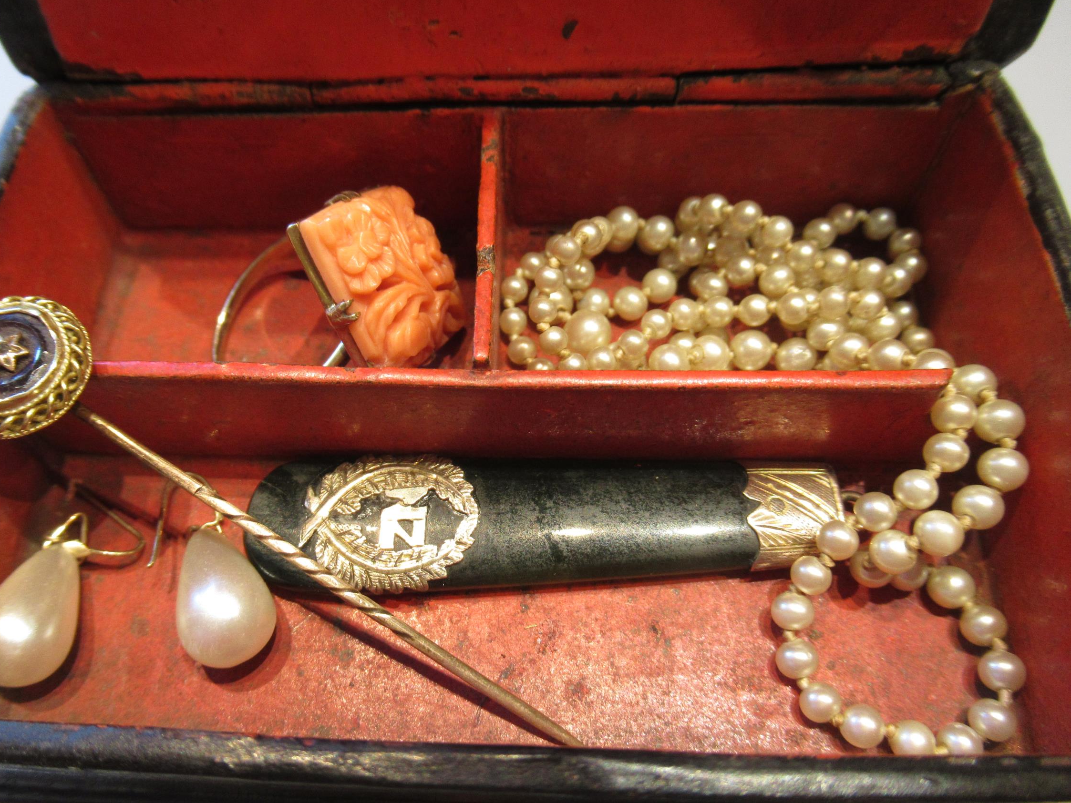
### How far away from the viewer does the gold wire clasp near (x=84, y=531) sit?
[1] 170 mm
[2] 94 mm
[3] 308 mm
[2] 94 mm

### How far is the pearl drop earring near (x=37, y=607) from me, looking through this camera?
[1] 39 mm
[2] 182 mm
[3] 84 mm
[3] 84 mm

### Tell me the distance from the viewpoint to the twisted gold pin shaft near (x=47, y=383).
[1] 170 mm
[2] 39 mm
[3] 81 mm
[3] 81 mm

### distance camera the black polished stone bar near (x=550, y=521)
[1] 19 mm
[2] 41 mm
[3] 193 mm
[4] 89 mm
[4] 89 mm

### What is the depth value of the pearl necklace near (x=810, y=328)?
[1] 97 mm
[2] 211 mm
[1] 97 mm

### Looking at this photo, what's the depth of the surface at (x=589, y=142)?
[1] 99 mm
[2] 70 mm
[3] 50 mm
[1] 99 mm

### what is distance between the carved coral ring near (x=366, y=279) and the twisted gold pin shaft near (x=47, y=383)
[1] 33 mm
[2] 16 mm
[1] 33 mm

